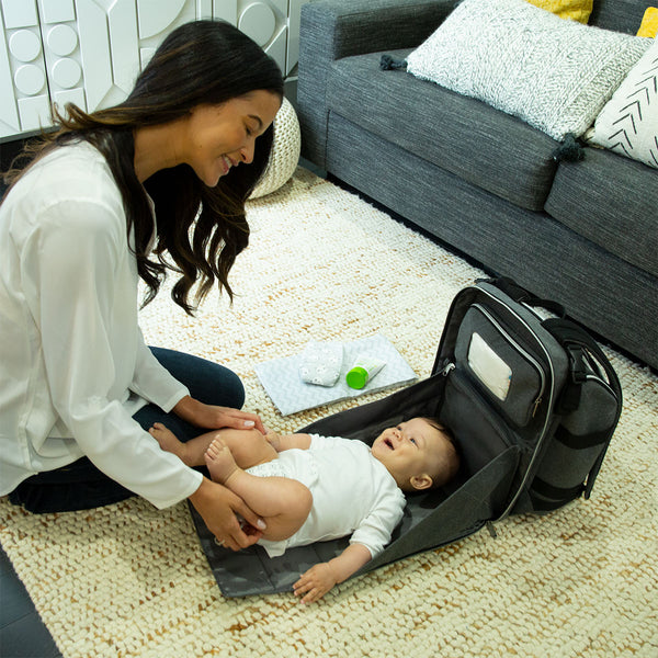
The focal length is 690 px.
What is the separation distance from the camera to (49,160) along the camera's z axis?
94 centimetres

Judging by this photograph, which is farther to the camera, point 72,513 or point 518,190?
point 518,190

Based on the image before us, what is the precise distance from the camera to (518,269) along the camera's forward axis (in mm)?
2018

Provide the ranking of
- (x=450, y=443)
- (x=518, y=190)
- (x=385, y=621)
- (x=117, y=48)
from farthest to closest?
(x=117, y=48) > (x=518, y=190) > (x=450, y=443) > (x=385, y=621)

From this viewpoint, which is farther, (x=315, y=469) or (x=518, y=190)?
(x=518, y=190)

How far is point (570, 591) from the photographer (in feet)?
4.19

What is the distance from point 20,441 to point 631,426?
1.32 m

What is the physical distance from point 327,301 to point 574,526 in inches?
35.1

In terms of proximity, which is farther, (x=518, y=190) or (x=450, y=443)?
(x=518, y=190)

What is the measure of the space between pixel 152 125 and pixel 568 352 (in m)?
0.79

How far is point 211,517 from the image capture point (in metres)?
1.14

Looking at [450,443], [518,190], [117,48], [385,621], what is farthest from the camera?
[117,48]

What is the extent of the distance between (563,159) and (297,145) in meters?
0.95

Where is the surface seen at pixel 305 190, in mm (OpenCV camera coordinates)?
(-85, -500, 2500)

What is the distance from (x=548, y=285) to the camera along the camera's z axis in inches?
76.6

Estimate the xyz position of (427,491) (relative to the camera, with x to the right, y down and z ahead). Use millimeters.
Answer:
(199, 330, 1404)

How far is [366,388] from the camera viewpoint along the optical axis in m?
1.67

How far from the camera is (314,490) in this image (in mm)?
1246

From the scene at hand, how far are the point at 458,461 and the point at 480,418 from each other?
4.2 inches

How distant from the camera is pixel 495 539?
136 centimetres

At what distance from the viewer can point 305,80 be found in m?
2.45

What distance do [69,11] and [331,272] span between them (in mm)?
1258

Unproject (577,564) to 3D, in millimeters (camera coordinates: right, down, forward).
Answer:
(476, 451, 1330)
